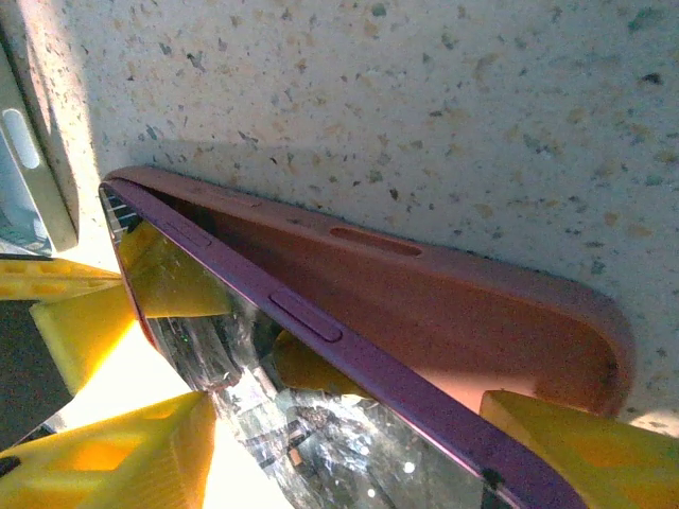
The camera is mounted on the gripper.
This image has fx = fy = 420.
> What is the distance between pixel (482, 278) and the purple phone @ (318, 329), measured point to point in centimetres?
It's about 3.2 centimeters.
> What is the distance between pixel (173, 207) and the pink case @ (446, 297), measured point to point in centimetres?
It's about 8.1 centimeters.
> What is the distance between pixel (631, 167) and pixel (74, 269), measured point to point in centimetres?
It's about 17.4 centimeters.
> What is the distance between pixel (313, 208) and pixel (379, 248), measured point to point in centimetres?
It's about 2.3 centimeters.
